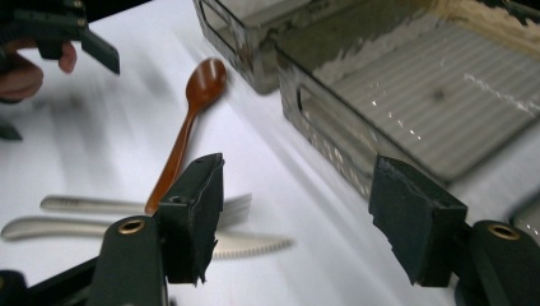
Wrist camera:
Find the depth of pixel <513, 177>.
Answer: That's 19.9 centimetres.
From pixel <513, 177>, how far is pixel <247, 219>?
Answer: 19.6 centimetres or so.
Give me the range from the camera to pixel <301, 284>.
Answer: Depth: 17.8 centimetres.
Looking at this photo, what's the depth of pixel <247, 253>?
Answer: About 19.3 centimetres.
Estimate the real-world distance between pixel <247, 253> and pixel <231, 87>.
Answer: The distance is about 17.8 centimetres.
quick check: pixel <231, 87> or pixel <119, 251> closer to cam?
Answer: Pixel <119, 251> is nearer the lens.
